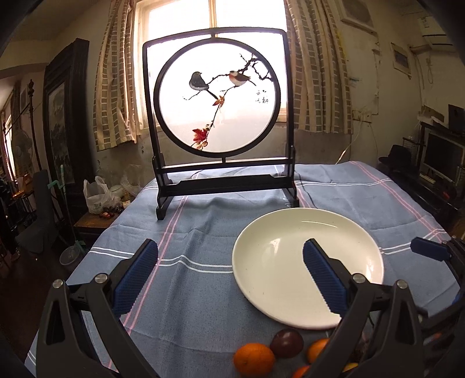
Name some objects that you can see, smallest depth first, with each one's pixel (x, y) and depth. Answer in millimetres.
white oval plate: [269, 268]; 263 mm
patterned curtain: [114, 123]; 888 mm
white plastic bag: [98, 195]; 921 mm
white plastic bag: [130, 181]; 1190 mm

